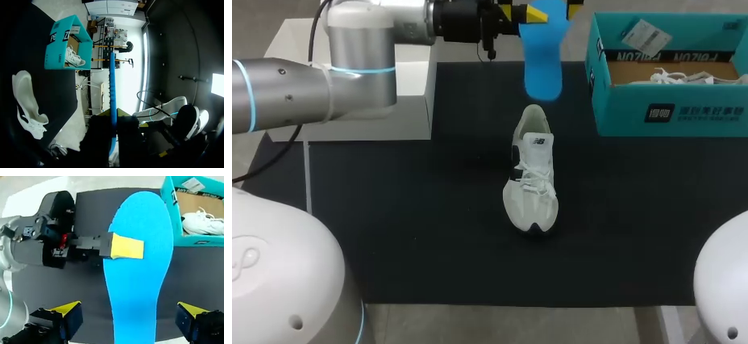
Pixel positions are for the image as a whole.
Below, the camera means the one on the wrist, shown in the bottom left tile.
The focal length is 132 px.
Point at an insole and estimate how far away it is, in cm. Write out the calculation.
Position in the image: (135, 279)
Endpoints: (103, 270), (163, 281)
Apparent size = √((163 - 103)² + (281 - 270)²) = 61 px
Physical size ≈ 7.5 cm
Depth = focal length · physical size / apparent size = 132 · 7.5 / 61 = 16.2 cm
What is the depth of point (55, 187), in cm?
41.3
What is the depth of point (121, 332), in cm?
15.7
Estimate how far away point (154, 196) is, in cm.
18.0
